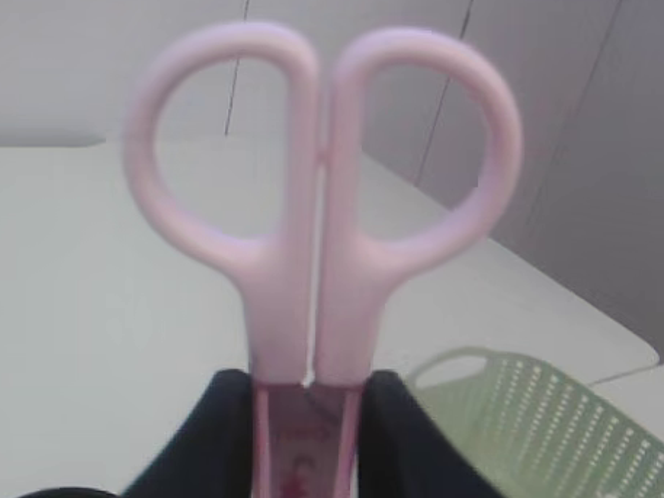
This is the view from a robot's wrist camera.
Query: Figure out whether the spot at column 239, row 151 or the spot at column 538, row 12 is nearer the camera.
Result: spot at column 239, row 151
Query: Less than 0.7 meters between the lens and the spot at column 394, row 201?
Result: no
Query: Is the spot at column 618, row 22 nearer to the camera than the spot at column 254, row 340, or the other way round?
Result: spot at column 254, row 340
Query: Determine the distance from the spot at column 185, row 237 to the spot at column 538, row 12. Answer in meters. Digits only.
Result: 1.226
Query: How far away does the spot at column 576, row 354 sit from the point where this was shot (meters)? Digits only.
Result: 0.702
Query: What's the distance to the spot at column 185, row 237 from the camera position (meters)? Digits only.
Result: 0.101
